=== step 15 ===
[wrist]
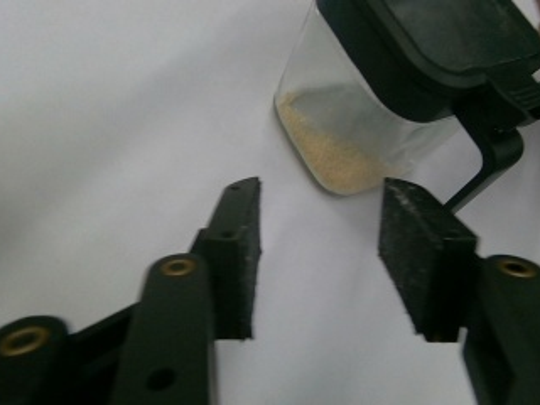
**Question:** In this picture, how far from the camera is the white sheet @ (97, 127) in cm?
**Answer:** approximately 17.1 centimeters

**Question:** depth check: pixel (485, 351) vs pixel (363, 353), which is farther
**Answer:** pixel (363, 353)

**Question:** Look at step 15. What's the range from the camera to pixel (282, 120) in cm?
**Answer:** approximately 19.5 centimeters

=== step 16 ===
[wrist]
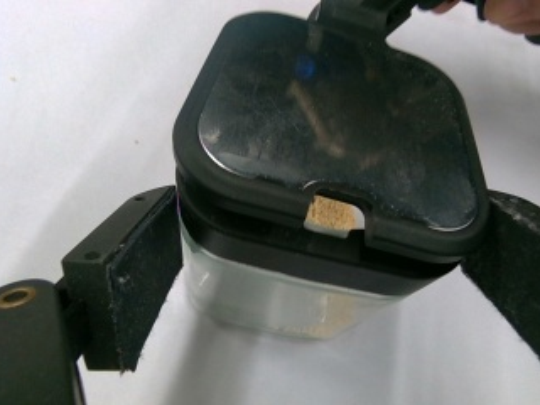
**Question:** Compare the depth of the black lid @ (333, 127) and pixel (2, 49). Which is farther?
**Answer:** pixel (2, 49)

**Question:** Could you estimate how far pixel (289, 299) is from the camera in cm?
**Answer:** approximately 11.5 centimeters

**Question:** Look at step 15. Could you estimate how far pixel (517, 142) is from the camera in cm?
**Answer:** approximately 13.1 centimeters

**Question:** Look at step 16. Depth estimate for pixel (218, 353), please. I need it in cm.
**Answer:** approximately 14.2 centimeters

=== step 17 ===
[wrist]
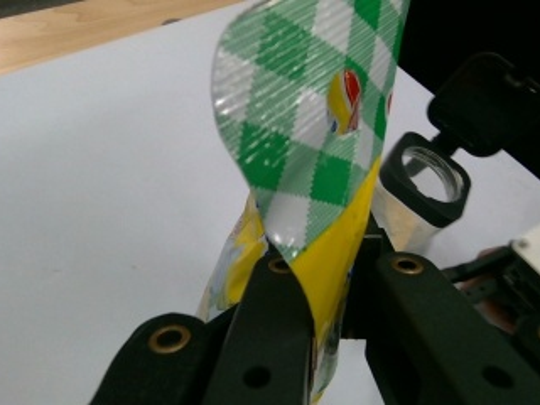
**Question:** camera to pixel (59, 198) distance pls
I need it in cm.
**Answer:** approximately 26.4 centimeters

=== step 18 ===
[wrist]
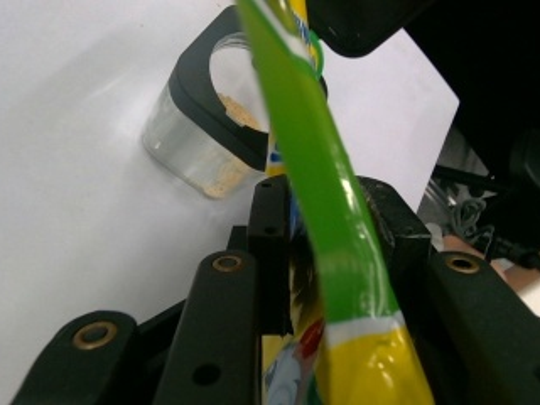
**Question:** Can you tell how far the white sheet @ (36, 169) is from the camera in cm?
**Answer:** approximately 20.2 centimeters

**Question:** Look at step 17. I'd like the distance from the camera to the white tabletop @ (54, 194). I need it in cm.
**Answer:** approximately 26.4 centimeters

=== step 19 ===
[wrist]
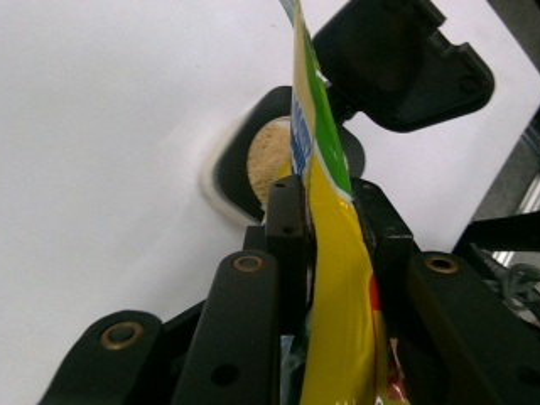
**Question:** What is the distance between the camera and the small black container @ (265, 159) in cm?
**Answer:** approximately 19.8 centimeters

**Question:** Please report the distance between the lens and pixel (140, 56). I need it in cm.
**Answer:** approximately 25.3 centimeters

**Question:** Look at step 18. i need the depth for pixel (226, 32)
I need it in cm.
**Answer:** approximately 18.6 centimeters

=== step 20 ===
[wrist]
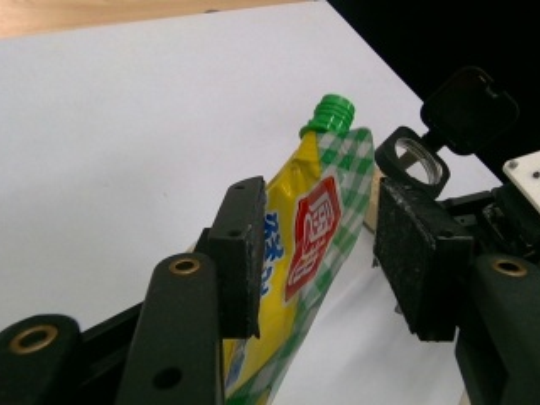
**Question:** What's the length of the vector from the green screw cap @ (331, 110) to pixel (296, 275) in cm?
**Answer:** approximately 6.8 centimeters

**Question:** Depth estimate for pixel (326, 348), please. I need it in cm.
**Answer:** approximately 30.3 centimeters

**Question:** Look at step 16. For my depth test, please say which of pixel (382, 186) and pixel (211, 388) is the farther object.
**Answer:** pixel (211, 388)

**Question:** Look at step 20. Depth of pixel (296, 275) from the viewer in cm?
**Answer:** approximately 14.7 centimeters

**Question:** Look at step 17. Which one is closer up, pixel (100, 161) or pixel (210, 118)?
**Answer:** pixel (100, 161)

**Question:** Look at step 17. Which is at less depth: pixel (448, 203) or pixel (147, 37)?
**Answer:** pixel (448, 203)

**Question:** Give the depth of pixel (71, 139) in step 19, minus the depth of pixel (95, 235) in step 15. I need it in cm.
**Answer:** 9.0 centimeters

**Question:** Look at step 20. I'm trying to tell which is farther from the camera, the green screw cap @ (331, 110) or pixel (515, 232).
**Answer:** pixel (515, 232)

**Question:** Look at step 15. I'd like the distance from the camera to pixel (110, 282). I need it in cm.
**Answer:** approximately 14.5 centimeters

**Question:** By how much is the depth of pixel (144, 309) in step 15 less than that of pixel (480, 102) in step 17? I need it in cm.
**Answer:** 23.0 centimeters

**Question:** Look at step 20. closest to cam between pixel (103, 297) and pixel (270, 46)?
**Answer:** pixel (103, 297)

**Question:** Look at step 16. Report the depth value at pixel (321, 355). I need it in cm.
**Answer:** approximately 14.8 centimeters

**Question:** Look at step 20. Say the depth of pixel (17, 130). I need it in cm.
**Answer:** approximately 28.3 centimeters

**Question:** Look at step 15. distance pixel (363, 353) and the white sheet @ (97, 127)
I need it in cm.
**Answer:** approximately 15.7 centimeters

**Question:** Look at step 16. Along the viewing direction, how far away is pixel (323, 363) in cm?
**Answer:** approximately 14.7 centimeters

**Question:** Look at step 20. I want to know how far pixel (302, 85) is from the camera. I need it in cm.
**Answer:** approximately 47.7 centimeters

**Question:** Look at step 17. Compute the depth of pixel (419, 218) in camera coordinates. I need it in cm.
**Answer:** approximately 28.8 centimeters

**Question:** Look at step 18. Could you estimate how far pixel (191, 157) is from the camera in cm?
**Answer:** approximately 22.2 centimeters

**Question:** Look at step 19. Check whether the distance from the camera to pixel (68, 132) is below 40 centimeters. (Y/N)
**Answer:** Y

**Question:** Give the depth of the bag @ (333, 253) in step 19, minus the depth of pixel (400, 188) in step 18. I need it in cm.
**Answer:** -26.4 centimeters

